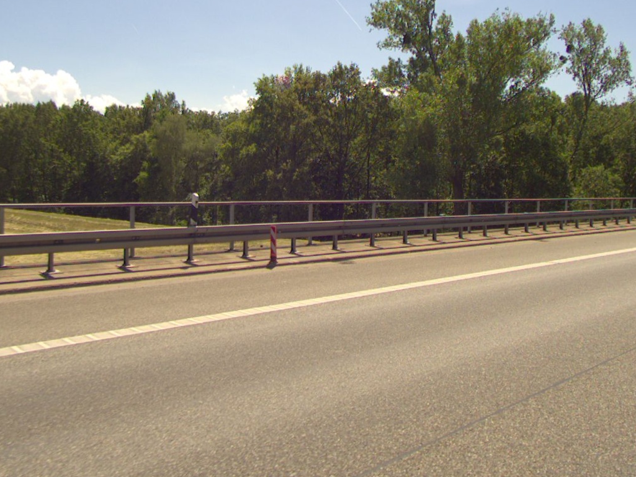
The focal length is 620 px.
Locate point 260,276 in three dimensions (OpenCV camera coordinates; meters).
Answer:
(-0.96, 0.61, 10.28)

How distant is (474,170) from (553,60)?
1554cm

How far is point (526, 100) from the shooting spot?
221 ft

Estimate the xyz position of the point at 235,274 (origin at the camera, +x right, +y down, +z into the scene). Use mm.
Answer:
(-1414, 583, 10490)

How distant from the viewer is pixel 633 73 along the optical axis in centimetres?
8073

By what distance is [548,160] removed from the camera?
70.0 meters

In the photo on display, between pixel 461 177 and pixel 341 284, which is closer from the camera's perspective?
pixel 341 284

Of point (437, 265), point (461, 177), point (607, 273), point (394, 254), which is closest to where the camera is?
point (607, 273)

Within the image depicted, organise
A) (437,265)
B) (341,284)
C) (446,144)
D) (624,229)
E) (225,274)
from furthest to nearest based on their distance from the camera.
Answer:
(446,144)
(624,229)
(437,265)
(225,274)
(341,284)

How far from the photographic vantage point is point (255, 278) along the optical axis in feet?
33.1

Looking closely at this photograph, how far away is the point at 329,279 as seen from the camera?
10.2m

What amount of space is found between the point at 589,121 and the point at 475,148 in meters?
21.6

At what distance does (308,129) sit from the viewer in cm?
7536

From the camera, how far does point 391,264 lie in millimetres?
12189

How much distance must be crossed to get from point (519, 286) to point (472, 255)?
4280 mm

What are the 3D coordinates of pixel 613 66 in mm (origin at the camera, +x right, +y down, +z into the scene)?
(38096, -21605, 81707)

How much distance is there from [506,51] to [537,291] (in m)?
62.6

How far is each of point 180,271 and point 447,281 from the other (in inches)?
171

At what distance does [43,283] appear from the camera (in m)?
8.61

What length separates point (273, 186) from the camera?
76935 mm

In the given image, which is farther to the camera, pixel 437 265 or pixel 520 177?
pixel 520 177

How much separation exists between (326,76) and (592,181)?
109 ft

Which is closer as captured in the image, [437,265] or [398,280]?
[398,280]
